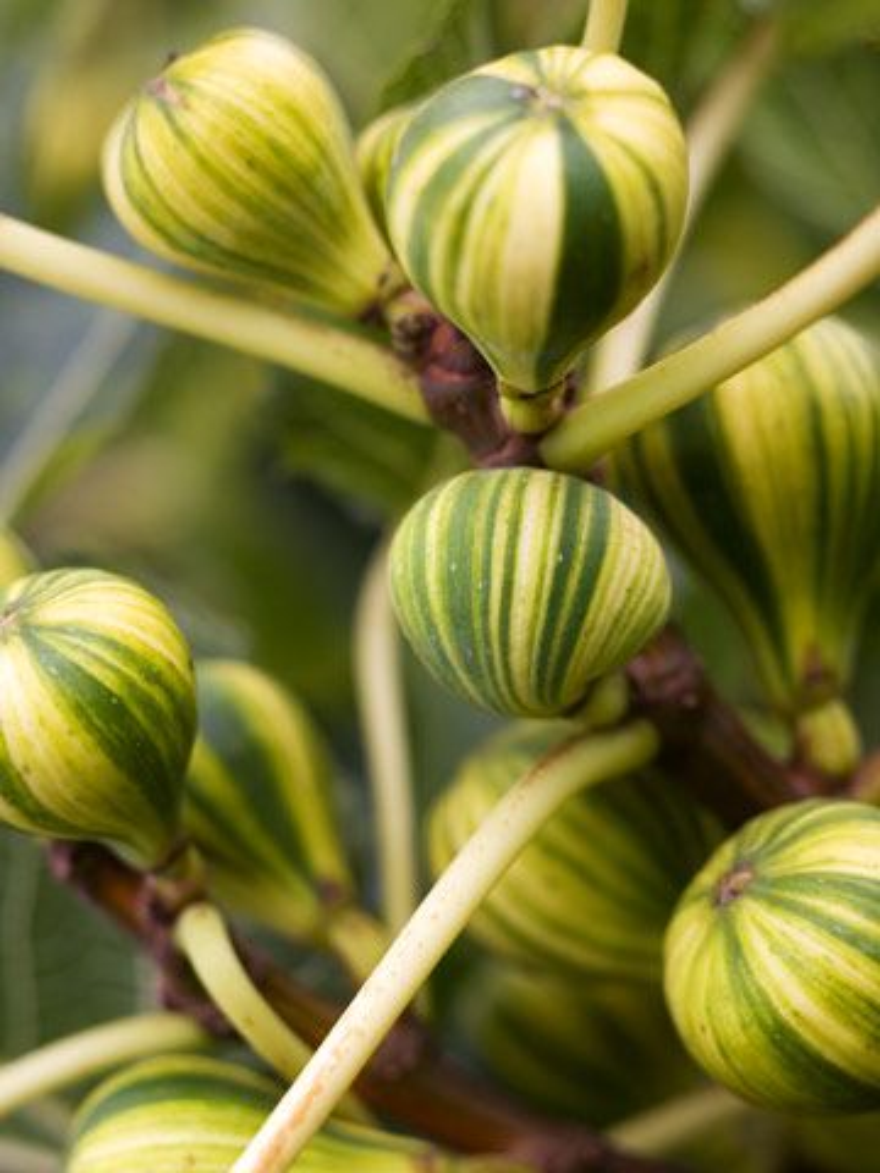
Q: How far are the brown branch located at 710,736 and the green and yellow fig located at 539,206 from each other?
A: about 9.7 cm
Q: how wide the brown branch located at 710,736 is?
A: about 1.2 cm
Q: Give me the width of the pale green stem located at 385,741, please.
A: about 0.6 cm
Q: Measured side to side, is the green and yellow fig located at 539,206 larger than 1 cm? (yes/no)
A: yes
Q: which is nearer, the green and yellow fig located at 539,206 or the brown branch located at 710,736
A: the green and yellow fig
